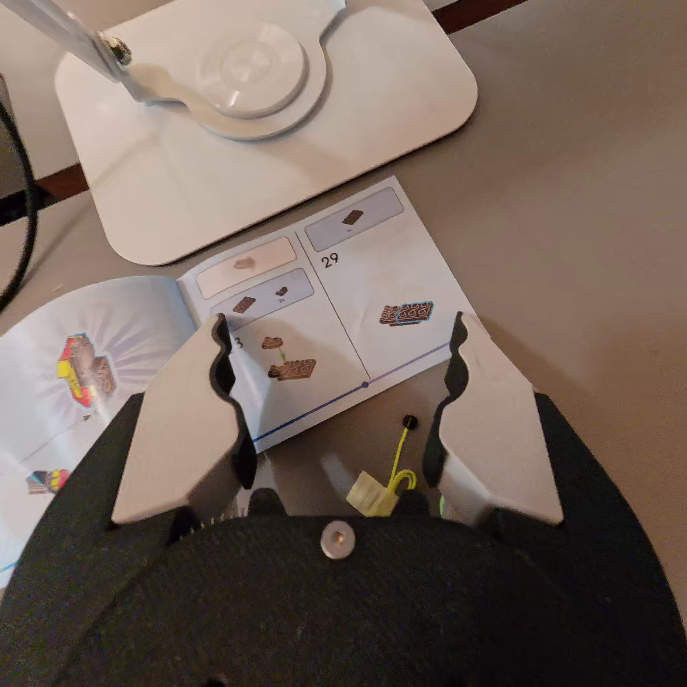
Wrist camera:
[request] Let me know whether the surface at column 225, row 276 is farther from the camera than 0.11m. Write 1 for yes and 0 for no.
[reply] 1
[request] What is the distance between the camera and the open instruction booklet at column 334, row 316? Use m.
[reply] 0.149
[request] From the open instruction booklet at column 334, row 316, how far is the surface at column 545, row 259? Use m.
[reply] 0.113
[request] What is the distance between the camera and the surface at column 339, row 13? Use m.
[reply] 0.177
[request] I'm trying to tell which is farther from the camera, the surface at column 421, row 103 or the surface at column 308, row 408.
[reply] surface at column 421, row 103
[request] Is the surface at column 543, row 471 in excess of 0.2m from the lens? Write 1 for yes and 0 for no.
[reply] 0
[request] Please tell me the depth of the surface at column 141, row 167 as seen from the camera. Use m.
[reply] 0.167
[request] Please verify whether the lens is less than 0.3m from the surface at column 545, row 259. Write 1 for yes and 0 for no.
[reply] 1
